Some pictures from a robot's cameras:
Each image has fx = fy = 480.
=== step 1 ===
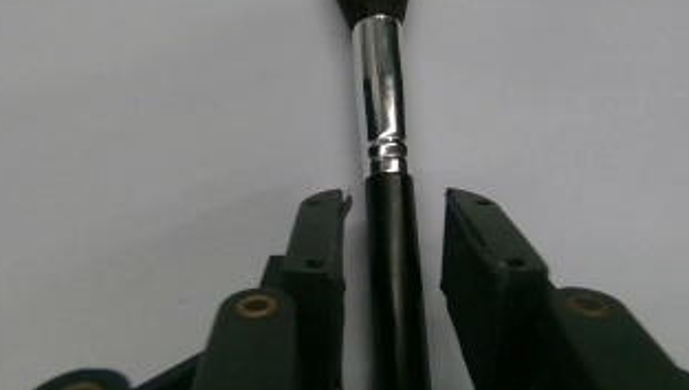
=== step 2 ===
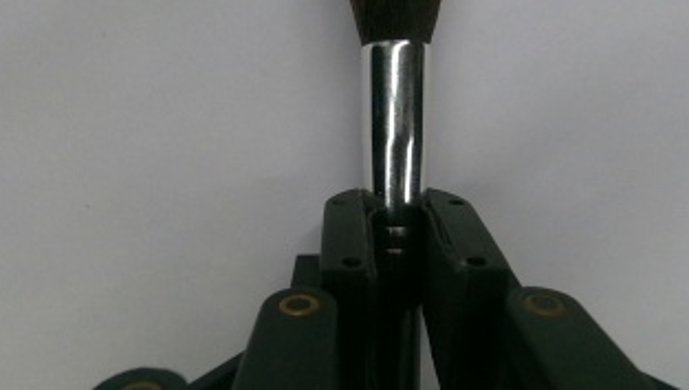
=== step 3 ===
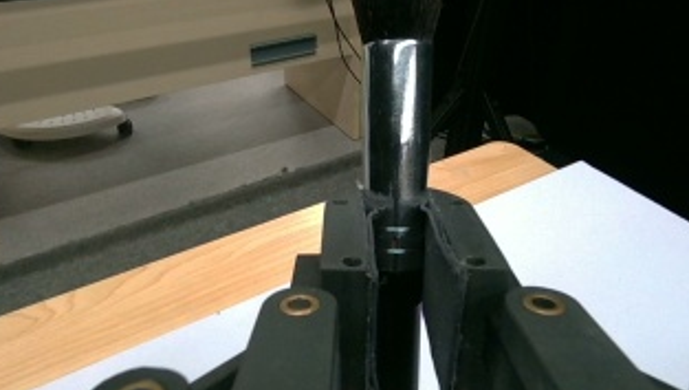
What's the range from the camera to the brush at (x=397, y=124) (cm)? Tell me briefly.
The scene depth at the brush at (x=397, y=124) is 8.2 cm.
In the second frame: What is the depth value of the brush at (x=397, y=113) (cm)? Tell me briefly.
The brush at (x=397, y=113) sits 8.2 cm from the camera.
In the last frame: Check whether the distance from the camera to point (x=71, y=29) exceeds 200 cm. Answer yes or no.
No.
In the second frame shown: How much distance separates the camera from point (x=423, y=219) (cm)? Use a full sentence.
From where the picture was taken, point (x=423, y=219) is about 8.7 cm away.
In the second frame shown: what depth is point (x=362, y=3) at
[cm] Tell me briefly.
Looking through the camera, point (x=362, y=3) is about 8.1 cm away.
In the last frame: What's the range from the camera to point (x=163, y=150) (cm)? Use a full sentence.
The estimated depth of point (x=163, y=150) from the camera is 169.9 cm.
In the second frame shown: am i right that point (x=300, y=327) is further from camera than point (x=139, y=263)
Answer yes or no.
No.
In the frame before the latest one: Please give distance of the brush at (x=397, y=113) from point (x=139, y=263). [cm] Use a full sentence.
The estimated distance from point (x=139, y=263) to the brush at (x=397, y=113) is 7.2 cm.
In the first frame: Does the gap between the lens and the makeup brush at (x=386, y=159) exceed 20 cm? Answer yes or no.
No.
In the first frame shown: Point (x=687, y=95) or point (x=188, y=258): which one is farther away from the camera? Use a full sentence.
Of point (x=687, y=95) and point (x=188, y=258), the camera is farther from point (x=687, y=95).
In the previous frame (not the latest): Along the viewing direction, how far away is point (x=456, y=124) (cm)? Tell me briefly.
The scene depth at point (x=456, y=124) is 11.4 cm.
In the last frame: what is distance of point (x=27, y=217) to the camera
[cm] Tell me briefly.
The z-distance from the camera to point (x=27, y=217) is 139.8 cm.
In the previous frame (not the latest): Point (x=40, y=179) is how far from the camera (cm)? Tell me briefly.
The distance from the camera to point (x=40, y=179) is 11.4 cm.
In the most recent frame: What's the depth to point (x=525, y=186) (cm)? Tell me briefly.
In camera coordinates, point (x=525, y=186) has a depth of 46.8 cm.
